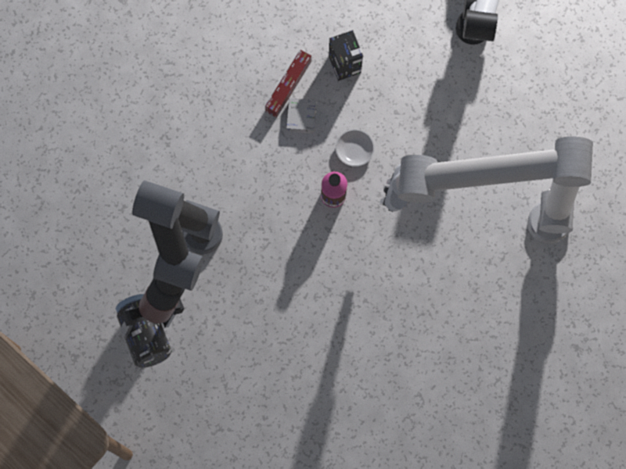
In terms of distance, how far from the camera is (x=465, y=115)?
11.384 ft

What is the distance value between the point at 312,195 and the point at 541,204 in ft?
1.875

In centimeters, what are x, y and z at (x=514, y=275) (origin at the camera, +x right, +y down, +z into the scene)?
(50.3, 10.3, 337.1)

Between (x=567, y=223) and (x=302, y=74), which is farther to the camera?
(x=302, y=74)

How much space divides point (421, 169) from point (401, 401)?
63.3cm

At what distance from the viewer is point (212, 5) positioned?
3538 millimetres

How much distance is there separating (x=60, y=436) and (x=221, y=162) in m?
0.917

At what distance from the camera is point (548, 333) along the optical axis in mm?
3337

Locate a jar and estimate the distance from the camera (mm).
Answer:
[144, 337], 2968 mm

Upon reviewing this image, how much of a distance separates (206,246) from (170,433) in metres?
0.466

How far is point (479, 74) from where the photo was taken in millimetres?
3496

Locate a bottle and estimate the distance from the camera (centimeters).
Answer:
(333, 189), 329.2 centimeters

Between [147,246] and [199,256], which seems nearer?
[199,256]

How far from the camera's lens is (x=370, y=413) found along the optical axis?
3.288 metres

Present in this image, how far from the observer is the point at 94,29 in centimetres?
352.0

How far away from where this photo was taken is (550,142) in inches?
135.97

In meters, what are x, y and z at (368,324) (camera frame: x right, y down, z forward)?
(0.136, 0.222, 3.340)

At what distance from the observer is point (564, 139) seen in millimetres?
2871

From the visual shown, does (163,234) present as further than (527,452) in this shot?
No
